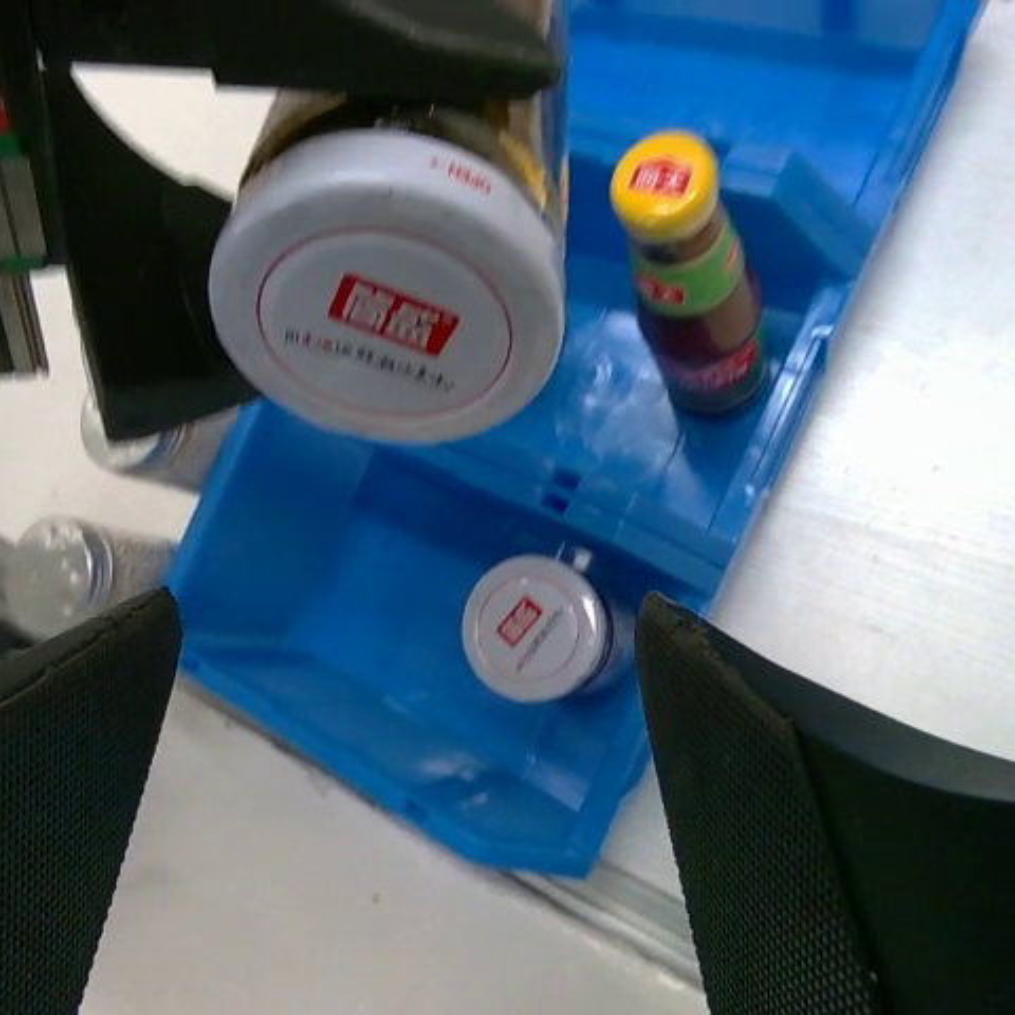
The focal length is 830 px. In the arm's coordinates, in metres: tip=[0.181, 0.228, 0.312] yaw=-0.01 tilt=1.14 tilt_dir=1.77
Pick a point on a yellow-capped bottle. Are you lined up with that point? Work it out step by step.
Yellow-capped bottle: at (700, 307)
Going straight down, the gripper lands at: (674, 667)
Error right in the image ≈ 0.037 m
Error up in the image ≈ 0.130 m
Image right, in the arm's axes = (cos(yaw), sin(yaw)) = (cos(-0.01), sin(-0.01)) = (1.000, -0.010)
Image up, in the arm's axes = (-sin(yaw), cos(yaw)) = (0.010, 1.000)
Move = error right * image right + error up * image up = 0.037 * (1.000, -0.010) + 0.130 * (0.010, 1.000) = (0.038, 0.130) m
New position = tip + move = (0.181, 0.228) + (0.038, 0.130) = (0.219, 0.358) m
Length of the move = sqrt(0.038^2 + 0.130^2) = 0.135 m
Lined up (within 0.02 m)? 0.135 >= 0.02, so no
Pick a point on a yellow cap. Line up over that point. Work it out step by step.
Yellow cap: at (667, 178)
Going straight down, the gripper lands at: (674, 667)
Error right in the image ≈ 0.036 m
Error up in the image ≈ 0.146 m
Image right, in the arm's axes = (cos(yaw), sin(yaw)) = (cos(-0.01), sin(-0.01)) = (1.000, -0.010)
Image up, in the arm's axes = (-sin(yaw), cos(yaw)) = (0.010, 1.000)
Move = error right * image right + error up * image up = 0.036 * (1.000, -0.010) + 0.146 * (0.010, 1.000) = (0.037, 0.146) m
New position = tip + move = (0.181, 0.228) + (0.037, 0.146) = (0.218, 0.374) m
Length of the move = sqrt(0.037^2 + 0.146^2) = 0.151 m
Already lined up (within 0.02 m)? 0.151 >= 0.02, so no
